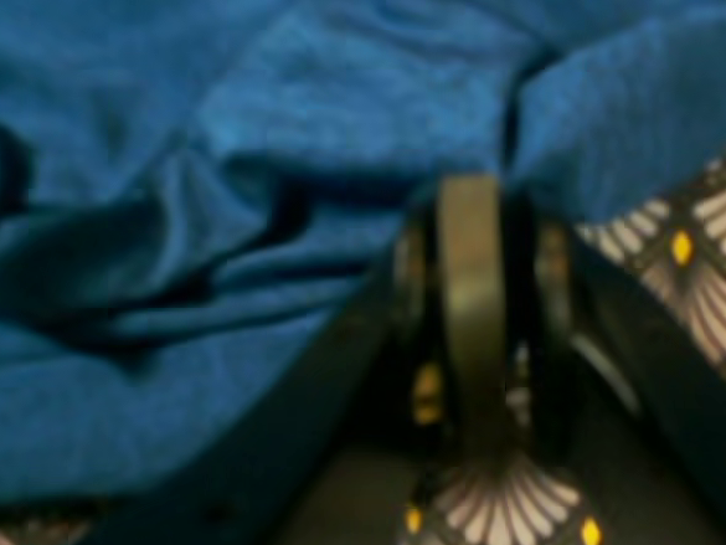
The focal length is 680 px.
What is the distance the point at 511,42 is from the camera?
129mm

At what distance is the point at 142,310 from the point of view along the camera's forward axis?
0.154 meters

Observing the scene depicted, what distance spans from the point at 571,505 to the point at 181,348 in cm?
8.8

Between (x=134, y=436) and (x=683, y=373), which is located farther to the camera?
(x=134, y=436)

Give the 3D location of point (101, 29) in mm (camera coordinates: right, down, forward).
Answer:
(-55, -53, 163)

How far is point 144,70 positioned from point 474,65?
0.073 metres

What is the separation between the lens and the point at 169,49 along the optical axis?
15.7 centimetres

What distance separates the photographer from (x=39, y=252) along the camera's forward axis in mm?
156

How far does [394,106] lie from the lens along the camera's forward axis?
13.2cm

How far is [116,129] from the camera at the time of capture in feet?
0.524

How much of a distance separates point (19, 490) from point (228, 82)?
0.096m

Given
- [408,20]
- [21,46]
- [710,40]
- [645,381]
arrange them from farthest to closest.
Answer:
[21,46], [408,20], [710,40], [645,381]

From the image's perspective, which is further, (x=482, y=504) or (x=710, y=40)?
(x=482, y=504)

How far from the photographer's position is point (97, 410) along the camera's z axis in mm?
154

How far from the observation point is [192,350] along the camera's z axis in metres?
0.150

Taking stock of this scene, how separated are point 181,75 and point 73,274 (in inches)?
1.87

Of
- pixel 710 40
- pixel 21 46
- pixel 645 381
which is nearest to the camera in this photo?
pixel 645 381

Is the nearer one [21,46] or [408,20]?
[408,20]

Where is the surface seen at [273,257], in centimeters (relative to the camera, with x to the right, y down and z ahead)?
(-1.7, -0.3, 14.3)

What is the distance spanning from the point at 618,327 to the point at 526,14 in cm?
7.9

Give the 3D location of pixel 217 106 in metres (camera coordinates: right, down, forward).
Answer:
(-0.028, -0.033, 0.145)

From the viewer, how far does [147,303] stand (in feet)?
0.505

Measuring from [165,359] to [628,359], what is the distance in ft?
0.347
